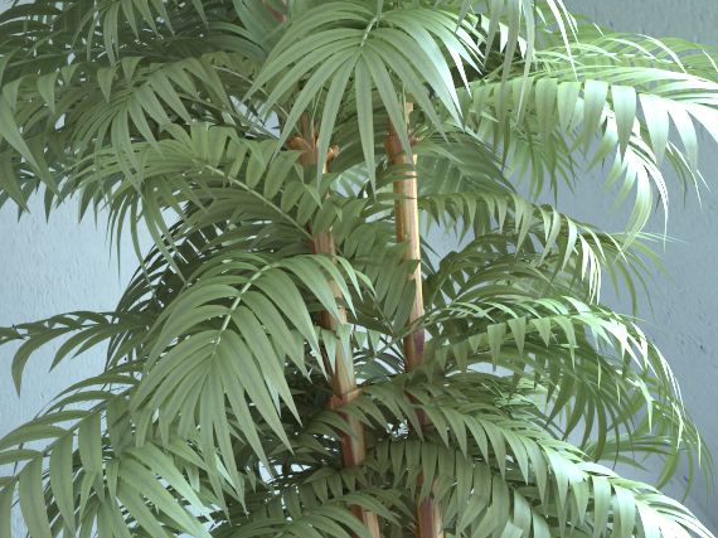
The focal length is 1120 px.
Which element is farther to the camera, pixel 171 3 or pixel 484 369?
pixel 484 369

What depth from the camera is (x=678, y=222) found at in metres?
2.15

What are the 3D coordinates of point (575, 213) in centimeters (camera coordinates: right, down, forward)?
(46, -12, 234)

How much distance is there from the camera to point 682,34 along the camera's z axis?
1.82 meters

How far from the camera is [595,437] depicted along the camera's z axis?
272 centimetres

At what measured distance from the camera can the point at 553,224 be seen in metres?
1.20

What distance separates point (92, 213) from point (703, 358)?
132 cm

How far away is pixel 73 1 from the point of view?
50.8 inches

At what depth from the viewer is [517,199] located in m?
1.21

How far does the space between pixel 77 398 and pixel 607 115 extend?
0.53 m

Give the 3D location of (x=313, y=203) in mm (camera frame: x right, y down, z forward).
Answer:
(-44, -63, 1074)

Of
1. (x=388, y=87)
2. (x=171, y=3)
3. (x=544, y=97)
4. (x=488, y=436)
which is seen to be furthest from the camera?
(x=171, y=3)

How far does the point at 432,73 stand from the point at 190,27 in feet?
2.05

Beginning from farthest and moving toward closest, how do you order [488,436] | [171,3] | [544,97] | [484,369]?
[484,369] → [171,3] → [488,436] → [544,97]

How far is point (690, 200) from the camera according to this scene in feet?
6.84

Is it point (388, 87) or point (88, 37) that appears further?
point (88, 37)

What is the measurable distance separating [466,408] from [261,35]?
417 mm

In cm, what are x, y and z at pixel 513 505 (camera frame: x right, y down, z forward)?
(15, 23, 107)

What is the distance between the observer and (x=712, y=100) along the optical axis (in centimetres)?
83

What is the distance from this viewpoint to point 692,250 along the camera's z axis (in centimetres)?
218

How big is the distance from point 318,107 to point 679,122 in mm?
462

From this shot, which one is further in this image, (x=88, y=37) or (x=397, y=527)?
(x=397, y=527)

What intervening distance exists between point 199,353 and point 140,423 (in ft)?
0.24
